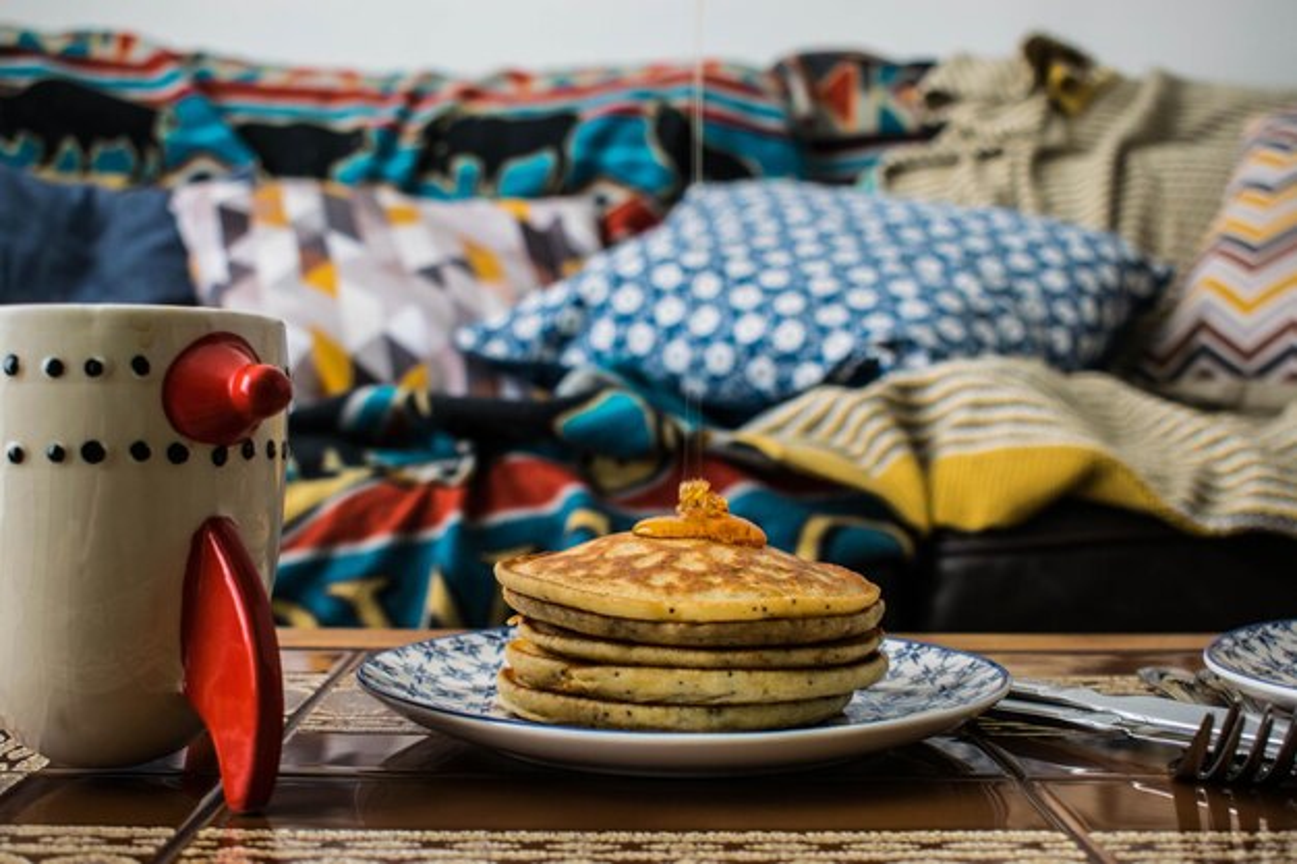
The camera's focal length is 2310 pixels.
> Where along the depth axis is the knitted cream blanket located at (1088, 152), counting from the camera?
172 cm
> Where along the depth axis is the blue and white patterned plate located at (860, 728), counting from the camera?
77 cm
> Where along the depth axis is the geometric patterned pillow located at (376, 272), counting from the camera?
155 cm
